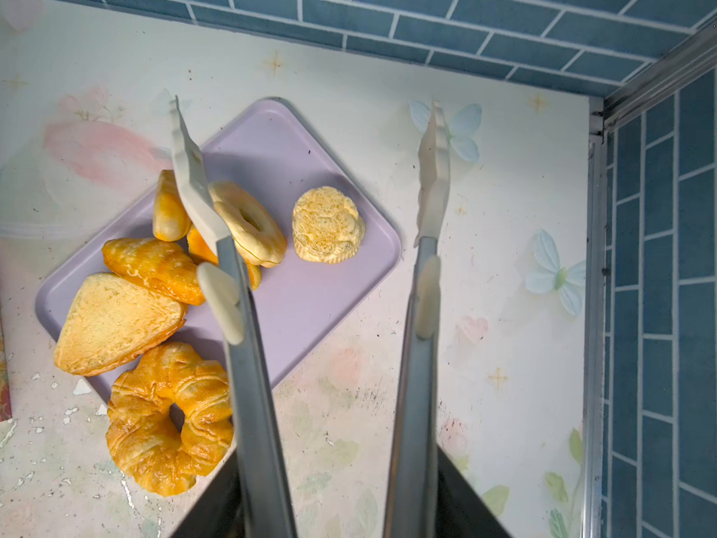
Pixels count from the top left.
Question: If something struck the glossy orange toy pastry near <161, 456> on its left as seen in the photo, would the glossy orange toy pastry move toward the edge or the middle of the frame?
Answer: the middle

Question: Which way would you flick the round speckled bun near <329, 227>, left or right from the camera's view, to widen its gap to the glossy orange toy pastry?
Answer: right

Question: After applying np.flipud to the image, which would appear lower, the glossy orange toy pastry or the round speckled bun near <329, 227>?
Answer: the round speckled bun

